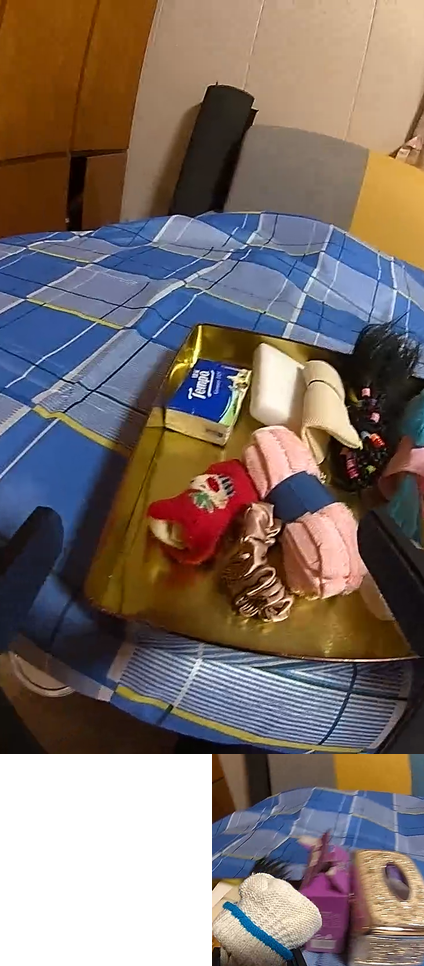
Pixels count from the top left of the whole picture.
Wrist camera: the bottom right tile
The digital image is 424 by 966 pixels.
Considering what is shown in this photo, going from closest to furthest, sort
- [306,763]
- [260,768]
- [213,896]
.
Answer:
[213,896] < [306,763] < [260,768]

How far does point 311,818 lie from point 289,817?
8.5cm

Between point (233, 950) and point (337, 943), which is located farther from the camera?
point (337, 943)

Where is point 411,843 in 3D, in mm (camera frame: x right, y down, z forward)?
(321, -69, 626)

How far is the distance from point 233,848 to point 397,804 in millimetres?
695

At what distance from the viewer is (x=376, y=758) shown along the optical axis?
873 mm

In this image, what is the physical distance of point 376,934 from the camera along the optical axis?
0.21 meters

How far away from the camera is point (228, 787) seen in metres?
1.43

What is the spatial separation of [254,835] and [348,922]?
1.702 ft

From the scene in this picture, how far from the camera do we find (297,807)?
0.77 metres

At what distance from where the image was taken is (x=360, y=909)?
0.24 metres

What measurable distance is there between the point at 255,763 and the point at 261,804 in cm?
43.1

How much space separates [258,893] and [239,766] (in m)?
1.52

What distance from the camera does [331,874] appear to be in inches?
9.23

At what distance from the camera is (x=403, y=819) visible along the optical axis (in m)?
0.73

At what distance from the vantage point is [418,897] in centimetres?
24.2

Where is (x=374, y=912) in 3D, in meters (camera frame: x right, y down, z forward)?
(0.068, 0.057, 0.222)

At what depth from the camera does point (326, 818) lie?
688 mm

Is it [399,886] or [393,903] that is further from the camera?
[399,886]

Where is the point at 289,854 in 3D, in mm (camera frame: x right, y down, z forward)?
(-76, -16, 542)

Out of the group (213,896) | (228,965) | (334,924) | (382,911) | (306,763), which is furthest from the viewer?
(306,763)

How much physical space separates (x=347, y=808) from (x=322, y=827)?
0.439ft
